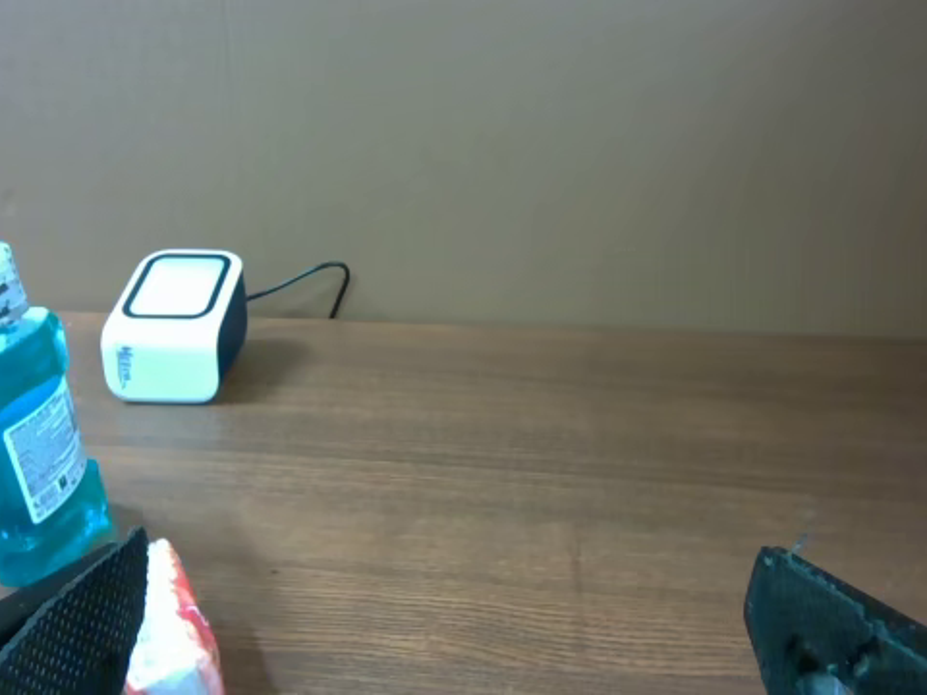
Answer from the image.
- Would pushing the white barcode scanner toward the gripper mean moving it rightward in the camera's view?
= yes
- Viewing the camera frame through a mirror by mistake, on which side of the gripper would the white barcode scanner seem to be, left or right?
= right
